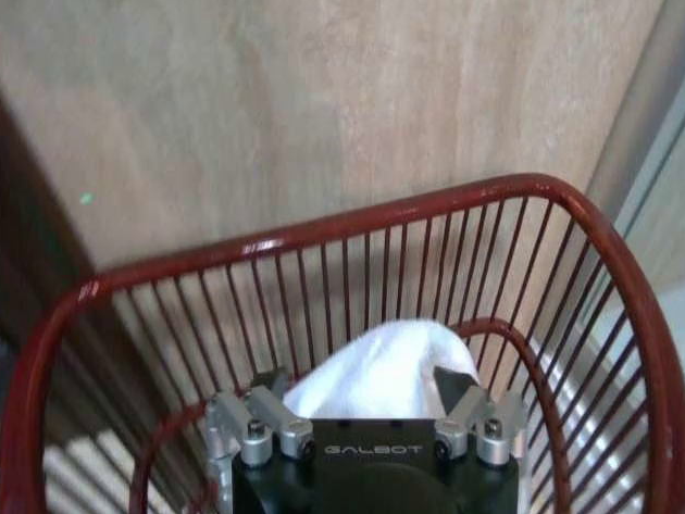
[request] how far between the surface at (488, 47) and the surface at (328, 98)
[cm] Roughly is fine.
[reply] 13
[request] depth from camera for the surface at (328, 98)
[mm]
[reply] 264
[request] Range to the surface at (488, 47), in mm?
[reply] 272
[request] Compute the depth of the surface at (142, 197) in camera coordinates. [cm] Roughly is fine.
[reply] 27
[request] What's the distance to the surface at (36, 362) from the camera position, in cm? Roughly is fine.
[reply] 22
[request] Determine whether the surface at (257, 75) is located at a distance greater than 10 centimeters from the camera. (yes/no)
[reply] yes
